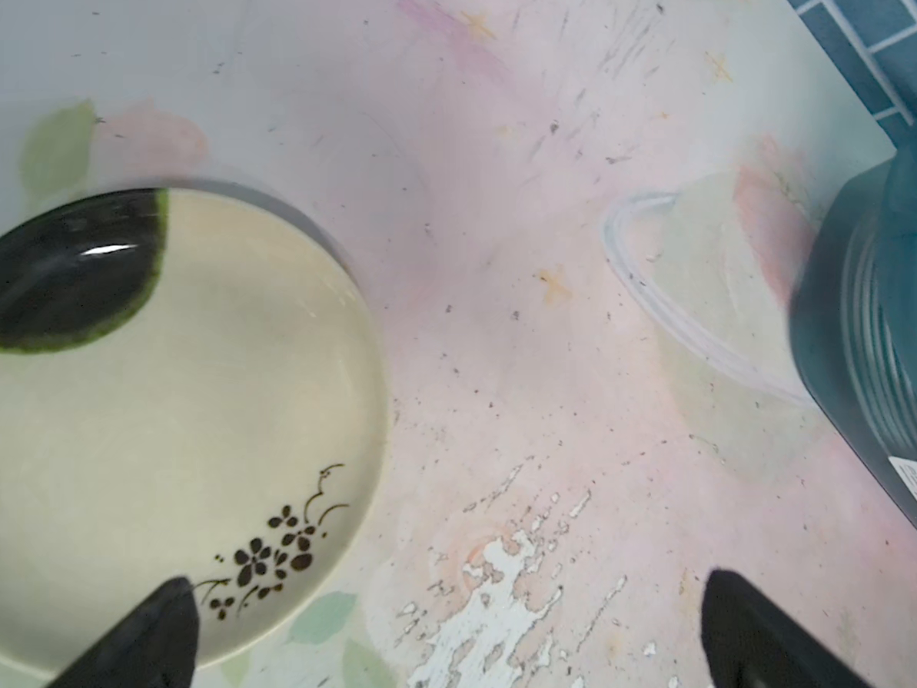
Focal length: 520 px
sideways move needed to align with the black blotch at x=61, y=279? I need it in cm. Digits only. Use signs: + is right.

-13.4

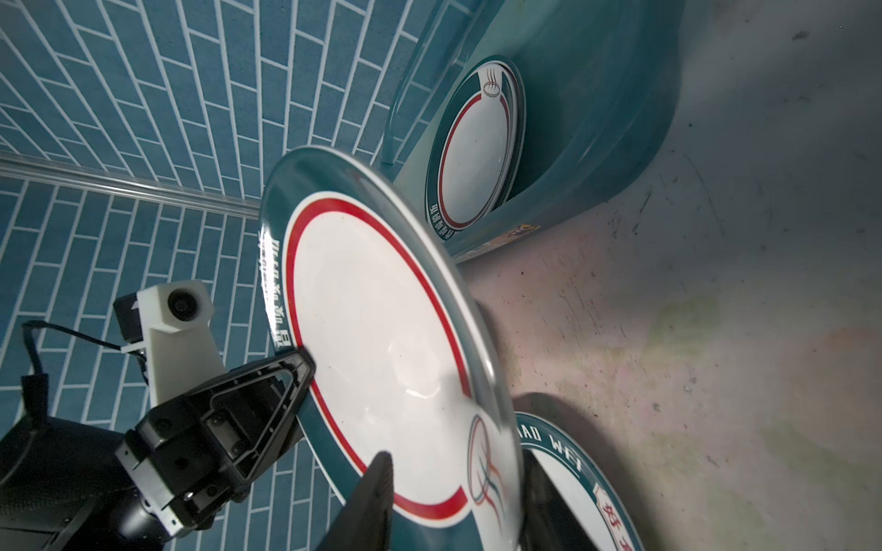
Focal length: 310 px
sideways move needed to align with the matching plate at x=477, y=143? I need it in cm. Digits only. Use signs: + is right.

3.5

